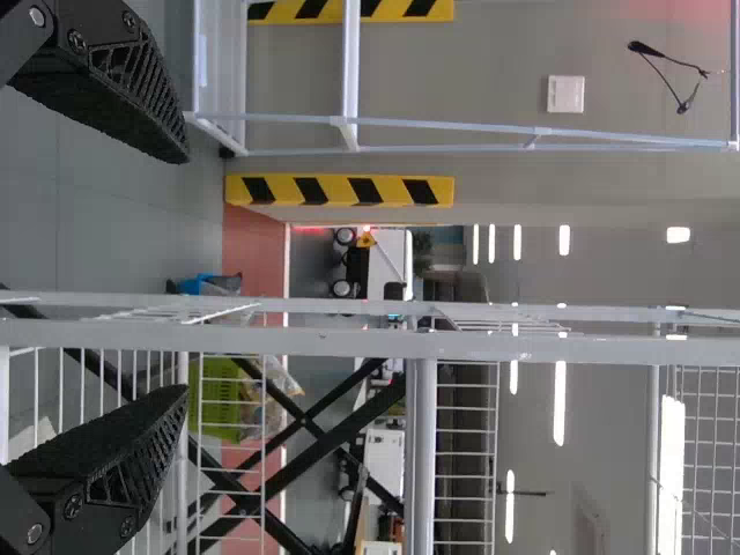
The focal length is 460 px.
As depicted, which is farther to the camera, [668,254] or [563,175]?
[668,254]

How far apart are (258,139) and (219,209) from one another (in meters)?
0.293

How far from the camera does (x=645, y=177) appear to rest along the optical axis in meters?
1.464

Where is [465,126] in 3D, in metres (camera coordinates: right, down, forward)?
(0.288, -0.439, 1.358)

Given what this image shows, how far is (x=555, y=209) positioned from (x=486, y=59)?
58.6cm

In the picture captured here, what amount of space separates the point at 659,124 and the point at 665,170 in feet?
0.502

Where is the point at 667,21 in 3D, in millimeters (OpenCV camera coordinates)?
(978, -825, 1473)

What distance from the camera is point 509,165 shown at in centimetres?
150.5

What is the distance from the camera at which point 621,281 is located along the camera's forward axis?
3376 millimetres

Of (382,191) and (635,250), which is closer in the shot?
(382,191)

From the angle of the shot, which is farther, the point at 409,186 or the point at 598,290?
the point at 598,290

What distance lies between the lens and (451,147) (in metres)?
1.410

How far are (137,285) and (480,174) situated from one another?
43.55 inches

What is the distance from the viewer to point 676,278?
2.672 meters

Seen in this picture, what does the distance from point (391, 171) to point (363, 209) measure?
266 mm

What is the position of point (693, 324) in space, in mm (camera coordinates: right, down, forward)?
(362, 58, 503)

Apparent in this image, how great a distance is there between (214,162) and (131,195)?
17.52 inches

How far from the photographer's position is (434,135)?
1.522 meters

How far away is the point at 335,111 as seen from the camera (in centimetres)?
157.6

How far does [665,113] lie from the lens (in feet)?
4.803

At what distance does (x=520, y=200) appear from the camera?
1514 mm
